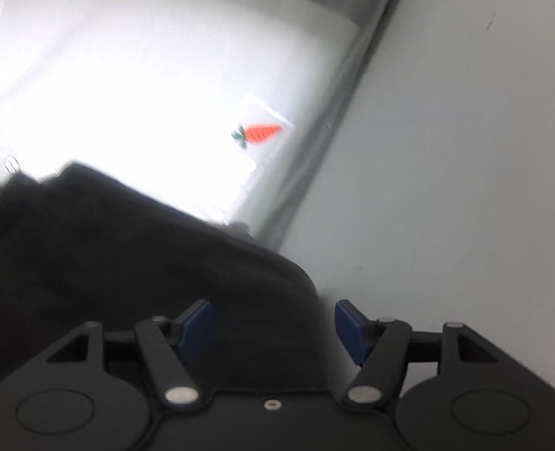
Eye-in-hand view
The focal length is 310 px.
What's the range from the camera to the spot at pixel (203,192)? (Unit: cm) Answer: Roughly 48.1 centimeters.
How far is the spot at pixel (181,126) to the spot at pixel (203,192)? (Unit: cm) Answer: Roughly 11.2 centimeters.
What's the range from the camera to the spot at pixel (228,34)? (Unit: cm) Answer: Roughly 35.2 centimeters.
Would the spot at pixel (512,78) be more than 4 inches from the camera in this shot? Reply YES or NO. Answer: YES.
